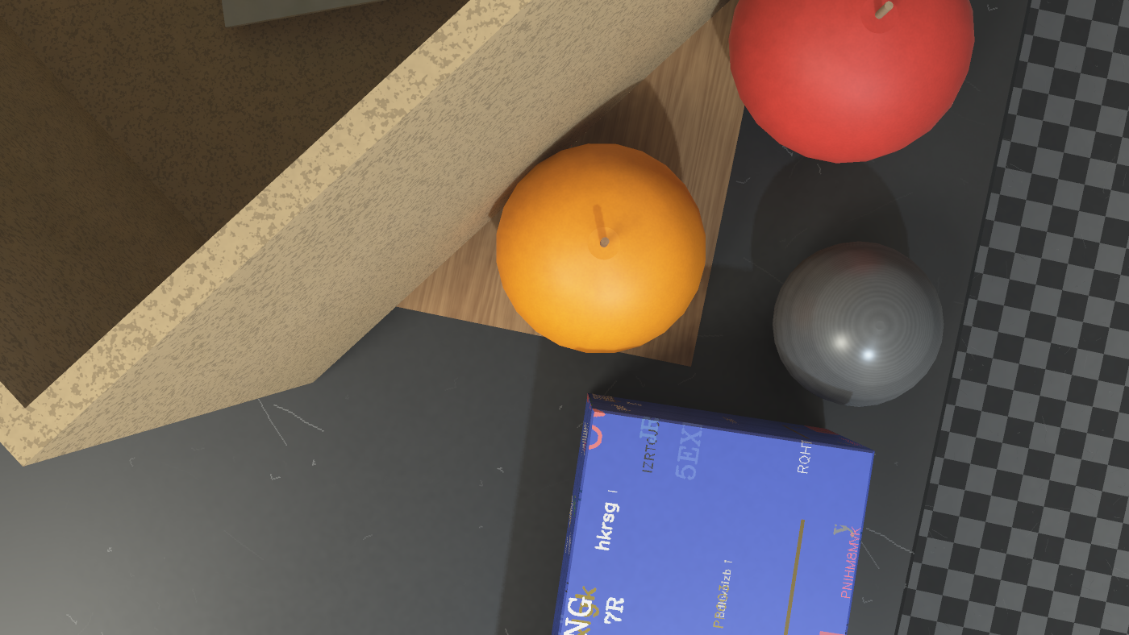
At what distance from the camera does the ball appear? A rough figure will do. Around 0.36 metres.
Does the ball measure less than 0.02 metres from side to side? No.
